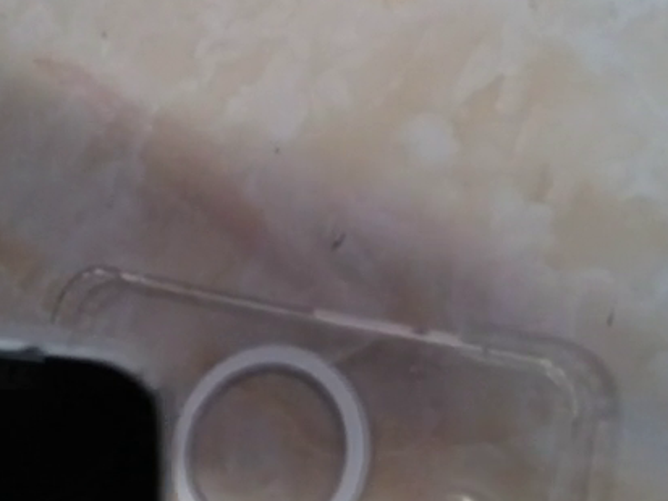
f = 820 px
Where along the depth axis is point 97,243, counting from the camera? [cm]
25.1 centimetres
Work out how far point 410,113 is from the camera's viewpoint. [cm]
23.0 centimetres
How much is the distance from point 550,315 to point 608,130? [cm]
5.2 centimetres
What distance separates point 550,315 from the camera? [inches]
7.8 inches
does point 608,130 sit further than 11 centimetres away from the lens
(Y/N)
Y
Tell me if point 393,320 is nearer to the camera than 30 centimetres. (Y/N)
Y
